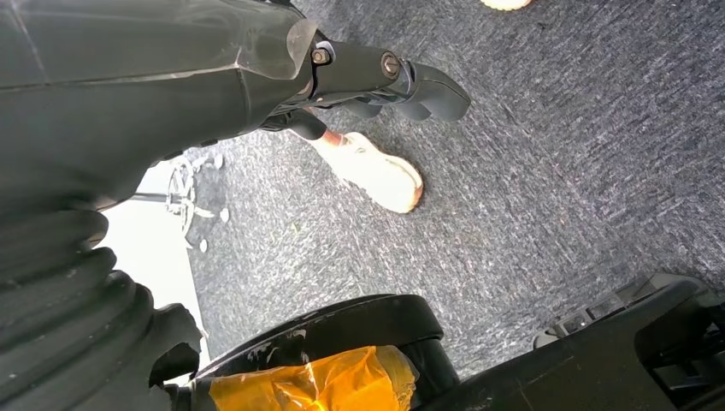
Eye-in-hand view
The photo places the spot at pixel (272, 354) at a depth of 0.106 m.
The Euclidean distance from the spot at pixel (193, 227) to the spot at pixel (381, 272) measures 0.983 m.
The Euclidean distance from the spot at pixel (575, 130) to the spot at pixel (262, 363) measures 0.610 m.
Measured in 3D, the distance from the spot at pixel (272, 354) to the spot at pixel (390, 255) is 0.686 m.
